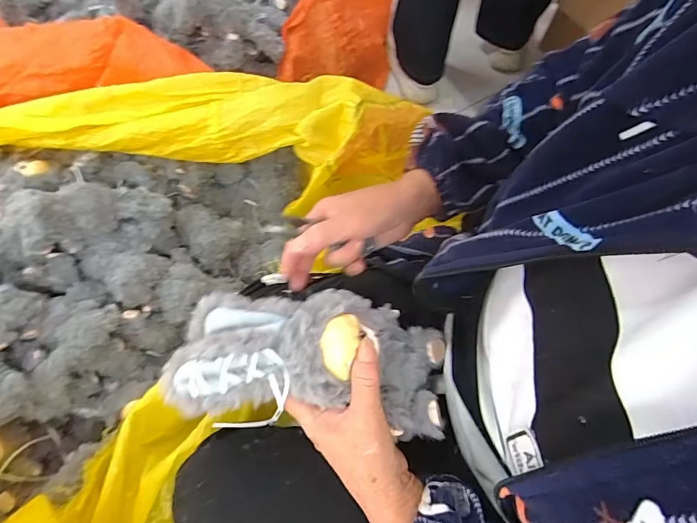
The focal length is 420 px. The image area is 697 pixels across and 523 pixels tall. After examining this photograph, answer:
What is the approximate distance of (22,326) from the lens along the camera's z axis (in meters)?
0.623

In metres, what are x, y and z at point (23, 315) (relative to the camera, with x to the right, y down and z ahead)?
(-0.482, 0.080, 0.614)

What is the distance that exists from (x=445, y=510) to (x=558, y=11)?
1211mm

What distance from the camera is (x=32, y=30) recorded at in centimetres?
74.8

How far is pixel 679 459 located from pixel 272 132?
62.7cm

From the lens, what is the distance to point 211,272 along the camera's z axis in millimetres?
798

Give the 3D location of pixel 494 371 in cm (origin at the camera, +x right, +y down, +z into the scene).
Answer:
(10.4, 7.8, 29.7)

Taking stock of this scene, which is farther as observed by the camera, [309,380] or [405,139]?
[405,139]

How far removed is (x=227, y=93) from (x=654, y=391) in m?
0.706

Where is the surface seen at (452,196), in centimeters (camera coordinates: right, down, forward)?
(9.1, -5.8, 36.6)

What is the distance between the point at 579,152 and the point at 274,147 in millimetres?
504

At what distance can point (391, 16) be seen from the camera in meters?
1.095

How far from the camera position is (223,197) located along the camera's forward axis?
858 mm

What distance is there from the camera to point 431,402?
340 millimetres

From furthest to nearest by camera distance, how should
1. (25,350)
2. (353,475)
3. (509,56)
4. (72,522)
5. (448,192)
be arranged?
(509,56) > (25,350) > (72,522) > (448,192) > (353,475)

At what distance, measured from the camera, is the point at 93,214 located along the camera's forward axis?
0.672 m

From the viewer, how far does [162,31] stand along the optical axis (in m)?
0.892

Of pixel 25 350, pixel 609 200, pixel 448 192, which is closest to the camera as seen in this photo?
pixel 609 200

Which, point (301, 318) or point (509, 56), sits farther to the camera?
point (509, 56)

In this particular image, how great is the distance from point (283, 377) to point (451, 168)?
219 mm

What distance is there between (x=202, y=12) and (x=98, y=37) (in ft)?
0.682

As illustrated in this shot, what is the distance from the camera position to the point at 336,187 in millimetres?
758

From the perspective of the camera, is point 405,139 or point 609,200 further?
point 405,139
